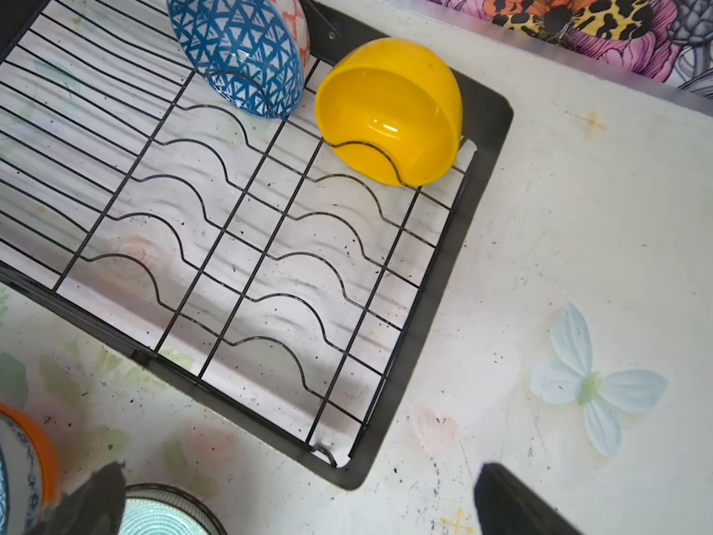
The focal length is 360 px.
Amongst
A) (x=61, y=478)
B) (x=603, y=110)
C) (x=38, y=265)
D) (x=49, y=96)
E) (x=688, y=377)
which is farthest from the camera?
(x=603, y=110)

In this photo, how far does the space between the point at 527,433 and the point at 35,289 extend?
1.251ft

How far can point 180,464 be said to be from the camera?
9.86 inches

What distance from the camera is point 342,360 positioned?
28.2 cm

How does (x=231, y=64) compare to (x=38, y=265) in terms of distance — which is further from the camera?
(x=231, y=64)

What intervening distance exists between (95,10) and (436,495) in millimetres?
491

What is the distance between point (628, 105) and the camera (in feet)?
1.349

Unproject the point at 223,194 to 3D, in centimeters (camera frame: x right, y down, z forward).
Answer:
(-11.3, -5.6, 28.7)

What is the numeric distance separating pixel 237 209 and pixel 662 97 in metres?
0.467

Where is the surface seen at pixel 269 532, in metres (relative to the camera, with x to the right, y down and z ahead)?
(-0.065, 0.184, 0.254)

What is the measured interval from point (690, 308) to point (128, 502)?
46.8 centimetres

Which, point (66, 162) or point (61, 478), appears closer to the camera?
point (61, 478)

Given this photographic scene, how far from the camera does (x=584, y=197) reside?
1.234 feet

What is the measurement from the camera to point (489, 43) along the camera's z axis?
1.313 ft

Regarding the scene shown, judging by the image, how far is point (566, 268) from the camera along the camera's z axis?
1.164 ft

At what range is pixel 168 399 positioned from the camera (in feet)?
0.844

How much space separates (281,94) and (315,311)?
0.577ft

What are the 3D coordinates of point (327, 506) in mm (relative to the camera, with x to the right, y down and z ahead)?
(-23, 170, 267)

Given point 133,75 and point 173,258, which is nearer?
point 173,258

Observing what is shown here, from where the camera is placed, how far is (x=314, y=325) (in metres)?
0.287

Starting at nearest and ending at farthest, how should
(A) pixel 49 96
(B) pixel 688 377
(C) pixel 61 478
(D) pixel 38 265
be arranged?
(C) pixel 61 478 → (D) pixel 38 265 → (A) pixel 49 96 → (B) pixel 688 377

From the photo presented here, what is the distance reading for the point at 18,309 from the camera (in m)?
0.247

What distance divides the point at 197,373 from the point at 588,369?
0.327m
